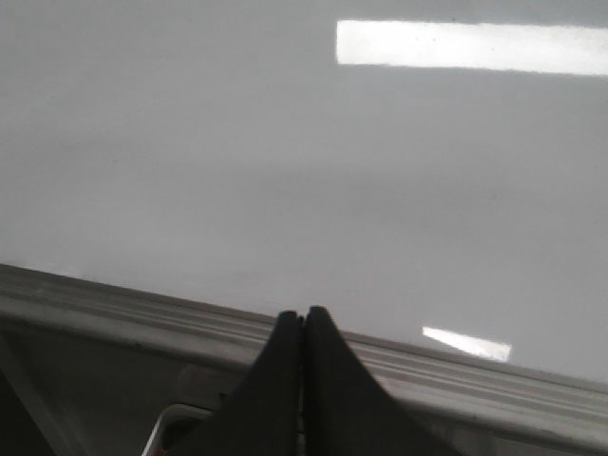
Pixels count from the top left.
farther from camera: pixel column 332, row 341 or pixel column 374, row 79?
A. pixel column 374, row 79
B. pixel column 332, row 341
A. pixel column 374, row 79
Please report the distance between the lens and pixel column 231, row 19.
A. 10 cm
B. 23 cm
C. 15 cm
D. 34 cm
B. 23 cm
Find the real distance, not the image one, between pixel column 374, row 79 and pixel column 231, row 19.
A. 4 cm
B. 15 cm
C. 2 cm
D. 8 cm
D. 8 cm
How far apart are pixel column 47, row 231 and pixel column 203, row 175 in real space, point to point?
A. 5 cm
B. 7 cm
B. 7 cm
